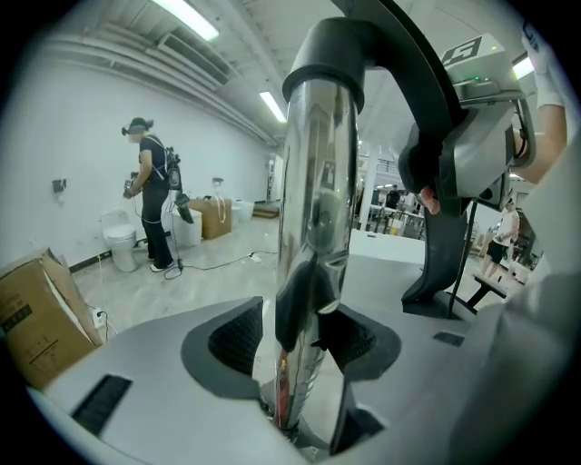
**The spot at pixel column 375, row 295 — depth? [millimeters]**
801 mm

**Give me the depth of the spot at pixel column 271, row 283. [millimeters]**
1292 mm

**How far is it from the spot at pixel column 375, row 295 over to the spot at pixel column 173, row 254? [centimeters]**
220.2 cm

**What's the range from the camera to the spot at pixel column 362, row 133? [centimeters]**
316.5 cm

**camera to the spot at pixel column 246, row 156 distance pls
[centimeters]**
356.6 cm

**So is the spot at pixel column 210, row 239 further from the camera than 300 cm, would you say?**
no

